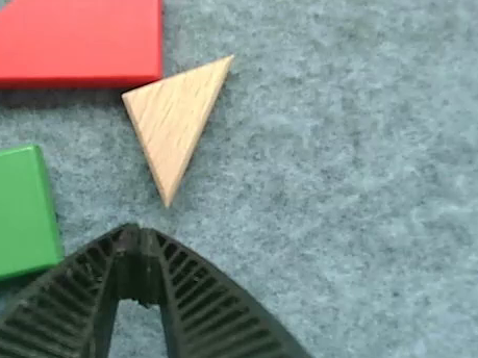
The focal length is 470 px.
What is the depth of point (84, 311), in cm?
9.2
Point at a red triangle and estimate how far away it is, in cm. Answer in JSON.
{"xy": [82, 27], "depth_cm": 13.7}
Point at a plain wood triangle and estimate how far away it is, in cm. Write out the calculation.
Location: (171, 108)
Edges: (123, 98), (201, 132)
Span in the image = √((201 - 123)² + (132 - 98)²) = 85 px
Physical span ≈ 2.4 cm
Depth = focal length × physical span / span in the image = 470 × 2.4 / 85 = 13.3 cm
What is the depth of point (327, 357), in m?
0.13
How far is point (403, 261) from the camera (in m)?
0.14
